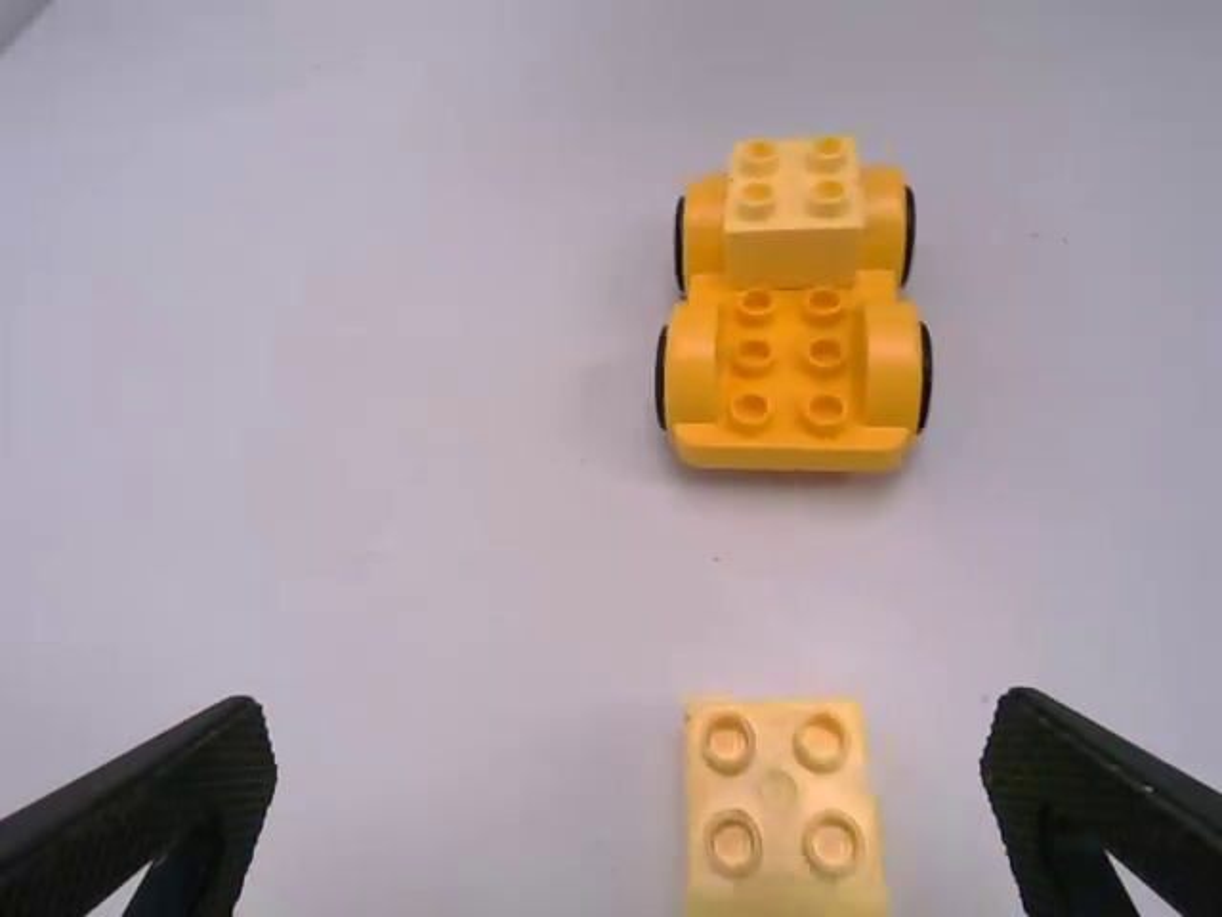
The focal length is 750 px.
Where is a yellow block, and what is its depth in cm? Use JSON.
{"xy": [783, 820], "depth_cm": 12.3}
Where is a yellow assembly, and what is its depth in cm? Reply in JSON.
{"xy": [795, 358], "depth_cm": 17.2}
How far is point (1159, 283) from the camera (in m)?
0.196
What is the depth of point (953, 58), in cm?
26.1
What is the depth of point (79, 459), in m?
0.219
